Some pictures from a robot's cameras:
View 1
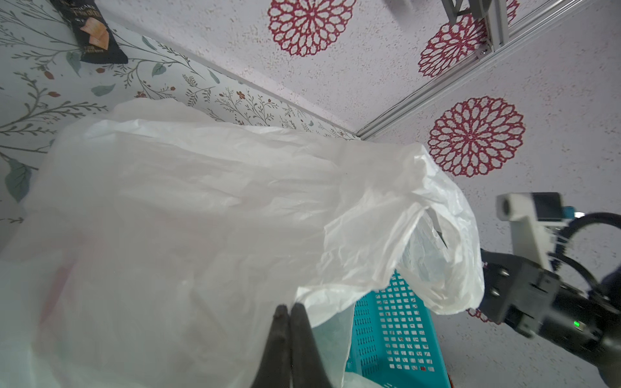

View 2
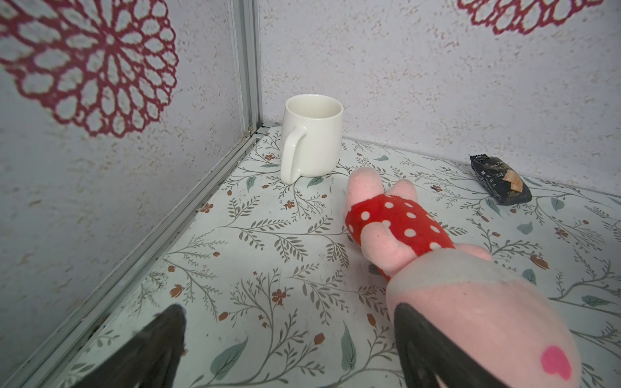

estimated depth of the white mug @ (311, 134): 0.274 m
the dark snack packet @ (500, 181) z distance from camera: 0.296 m
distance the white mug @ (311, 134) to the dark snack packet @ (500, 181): 0.269 m
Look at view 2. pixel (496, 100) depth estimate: 0.339 m
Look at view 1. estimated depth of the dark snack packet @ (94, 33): 0.265 m
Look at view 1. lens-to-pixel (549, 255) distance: 0.212 m
